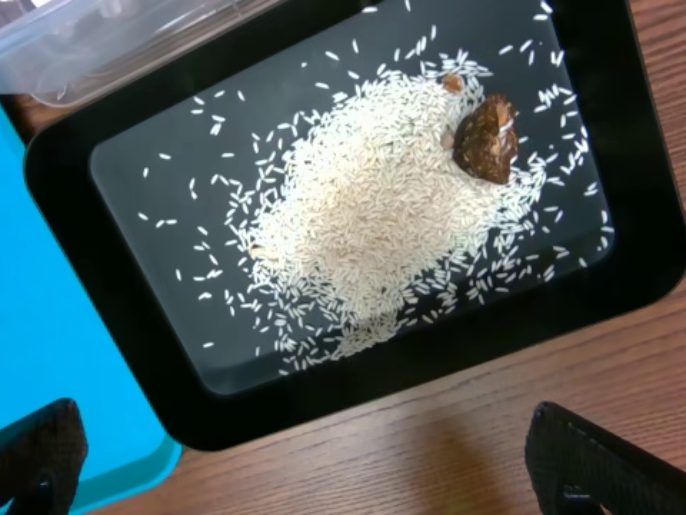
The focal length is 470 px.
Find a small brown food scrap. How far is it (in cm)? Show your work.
Pixel: (486, 145)
Endpoints: (474, 177), (503, 96)
Size in the image = sqrt((503 - 474)^2 + (177 - 96)^2) = 86 px
Actual size: about 4.0 cm
Depth = focal length * actual size / size in the image = 470 * 4.0 / 86 = 21.9 cm
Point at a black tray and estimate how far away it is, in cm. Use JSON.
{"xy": [219, 412], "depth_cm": 27.7}
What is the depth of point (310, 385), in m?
0.265
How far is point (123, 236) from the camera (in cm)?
26.4
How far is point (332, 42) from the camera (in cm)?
22.8
